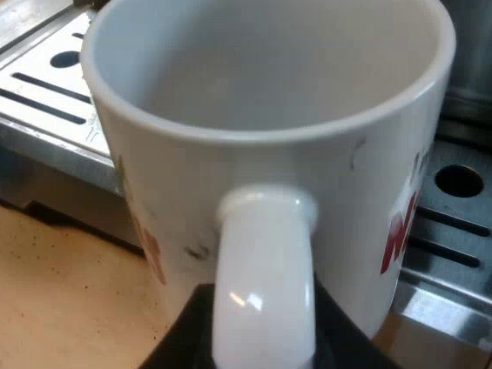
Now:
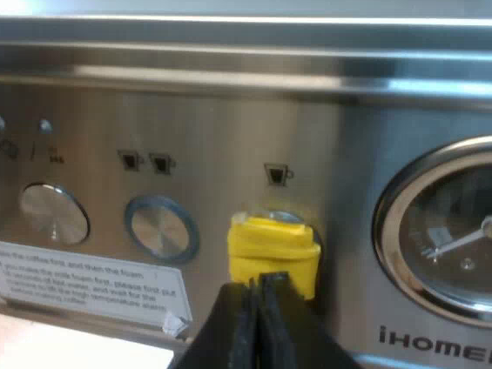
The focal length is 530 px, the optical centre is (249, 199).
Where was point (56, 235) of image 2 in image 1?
out of view
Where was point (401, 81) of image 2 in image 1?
out of view
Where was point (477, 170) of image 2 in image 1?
out of view
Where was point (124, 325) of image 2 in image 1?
out of view
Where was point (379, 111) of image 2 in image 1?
out of view
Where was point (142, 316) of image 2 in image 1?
out of view
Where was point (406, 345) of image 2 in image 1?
out of view
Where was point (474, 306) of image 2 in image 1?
out of view
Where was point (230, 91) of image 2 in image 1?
out of view
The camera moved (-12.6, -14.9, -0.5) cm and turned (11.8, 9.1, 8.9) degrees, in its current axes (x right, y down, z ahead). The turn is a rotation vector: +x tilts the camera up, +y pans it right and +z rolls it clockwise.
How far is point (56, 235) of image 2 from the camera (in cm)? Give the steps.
Same point in image 1: out of view, so can't triangulate
Depth ≈ 15.4 cm
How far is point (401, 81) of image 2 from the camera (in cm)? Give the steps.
Same point in image 1: out of view, so can't triangulate
Depth ≈ 10.0 cm
